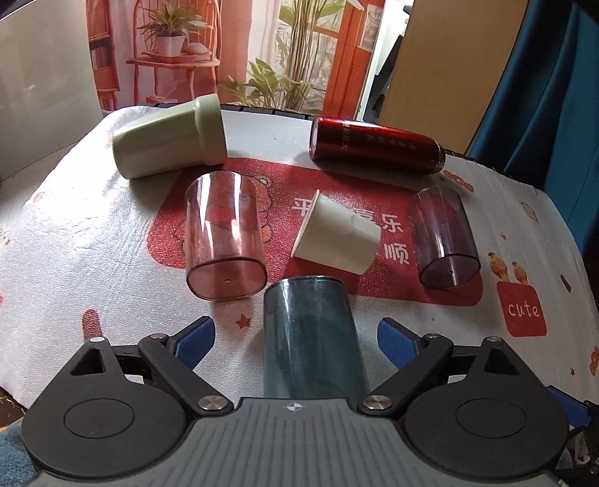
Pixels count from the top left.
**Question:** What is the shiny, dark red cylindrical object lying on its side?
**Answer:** It looks like a metal flask or thermos bottle.

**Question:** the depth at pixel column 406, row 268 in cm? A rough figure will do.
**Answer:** 28

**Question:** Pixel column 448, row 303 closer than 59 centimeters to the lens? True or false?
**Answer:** true

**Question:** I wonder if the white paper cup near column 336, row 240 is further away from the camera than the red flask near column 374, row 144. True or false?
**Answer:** false

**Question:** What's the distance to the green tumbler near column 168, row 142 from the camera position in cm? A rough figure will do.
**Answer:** 27

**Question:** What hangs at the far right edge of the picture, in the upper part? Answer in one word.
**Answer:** Curtain

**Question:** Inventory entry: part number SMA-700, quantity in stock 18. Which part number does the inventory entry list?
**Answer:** SMA-700

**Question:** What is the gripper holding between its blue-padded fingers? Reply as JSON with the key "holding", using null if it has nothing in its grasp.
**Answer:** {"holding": null}

